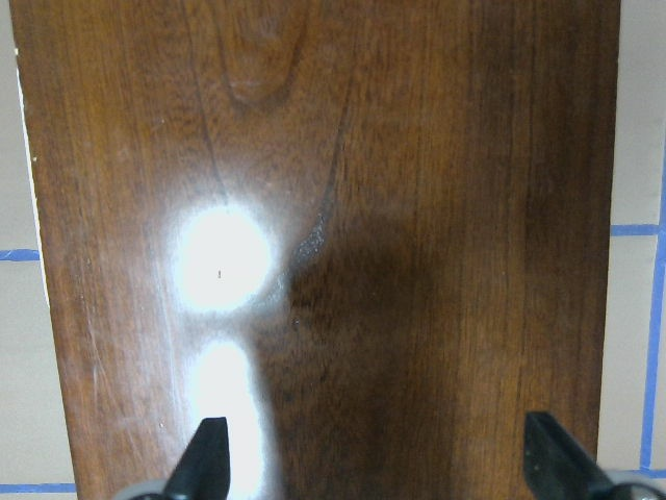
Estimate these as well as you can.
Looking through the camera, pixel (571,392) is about 23.3 centimeters away.
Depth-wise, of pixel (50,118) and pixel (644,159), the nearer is pixel (50,118).
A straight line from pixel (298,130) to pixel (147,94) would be 6.7 centimeters long.
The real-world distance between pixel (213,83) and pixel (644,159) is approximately 37.9 centimeters.
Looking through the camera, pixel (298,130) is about 21.1 centimeters away.
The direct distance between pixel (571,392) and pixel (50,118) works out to 27.2 centimeters.
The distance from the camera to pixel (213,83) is 20.8 centimeters.
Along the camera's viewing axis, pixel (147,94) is 20.9 centimeters out.
